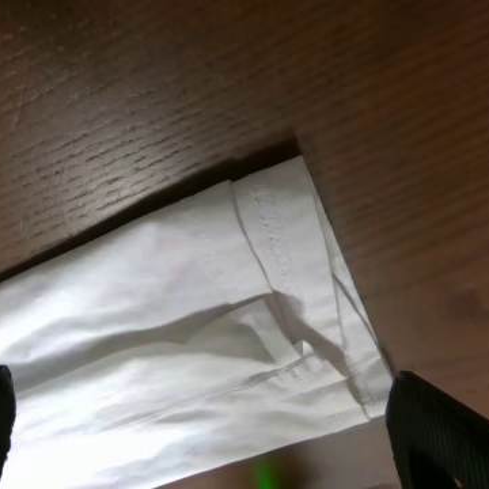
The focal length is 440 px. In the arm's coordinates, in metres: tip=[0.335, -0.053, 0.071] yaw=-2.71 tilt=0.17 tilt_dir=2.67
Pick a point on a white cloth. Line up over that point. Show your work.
White cloth: pixel (182, 341)
Where the gripper would land: (179, 224)
Error right in the image ≈ 0.001 m
Error up in the image ≈ -0.063 m
Image right, in the arm's axes = (cos(yaw), sin(yaw)) = (cos(-2.71), sin(-2.71)) = (-0.908, -0.418)
Image up, in the arm's axes = (-sin(yaw), cos(yaw)) = (0.418, -0.908)
Move = error right × image right + error up × image up = 0.001 × (-0.908, -0.418) + (-0.063) × (0.418, -0.908) = (-0.027, 0.057) m
Goal = tip + move = (0.335, -0.053) + (-0.027, 0.057) = (0.308, 0.004) m
Distance to move = √((-0.027)² + 0.057²) = 0.063 m
Lined up before the move (within 0.02 m)? 0.063 ≥ 0.02, so no
